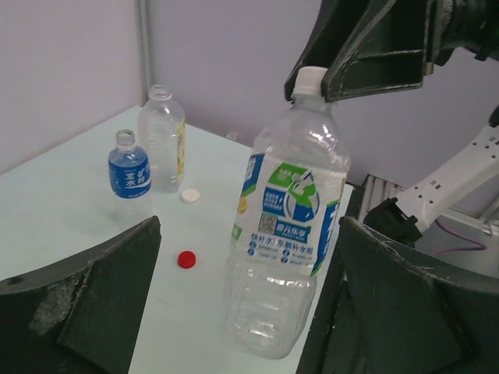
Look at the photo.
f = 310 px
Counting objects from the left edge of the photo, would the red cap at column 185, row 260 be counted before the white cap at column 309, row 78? Yes.
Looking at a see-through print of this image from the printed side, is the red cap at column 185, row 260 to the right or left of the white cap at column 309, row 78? Left.
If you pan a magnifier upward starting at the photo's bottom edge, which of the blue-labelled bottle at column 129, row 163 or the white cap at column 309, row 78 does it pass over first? The blue-labelled bottle.
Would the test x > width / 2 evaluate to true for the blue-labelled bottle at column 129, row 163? No.
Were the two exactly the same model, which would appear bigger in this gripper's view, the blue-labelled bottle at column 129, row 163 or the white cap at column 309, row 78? The white cap.
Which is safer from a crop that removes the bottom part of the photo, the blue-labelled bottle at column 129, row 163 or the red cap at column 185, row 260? The blue-labelled bottle.
